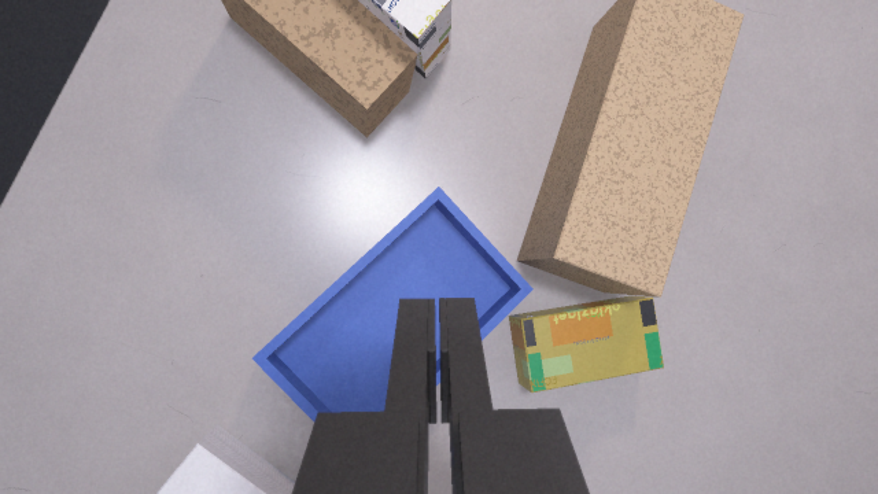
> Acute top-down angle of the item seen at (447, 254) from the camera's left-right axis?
Approx. 43°.
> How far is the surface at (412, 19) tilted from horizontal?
Approx. 15°.
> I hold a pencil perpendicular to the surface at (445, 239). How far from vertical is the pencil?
Approx. 0°.
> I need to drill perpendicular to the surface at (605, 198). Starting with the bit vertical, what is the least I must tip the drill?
Approx. 0°.
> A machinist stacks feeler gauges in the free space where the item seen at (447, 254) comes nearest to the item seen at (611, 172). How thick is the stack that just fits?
Approx. 0.010 m.
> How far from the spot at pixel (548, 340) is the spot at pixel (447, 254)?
Approx. 0.077 m.
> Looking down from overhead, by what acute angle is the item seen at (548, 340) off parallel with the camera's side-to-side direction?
Approx. 8°.
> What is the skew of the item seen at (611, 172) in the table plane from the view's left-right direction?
Approx. 71°.
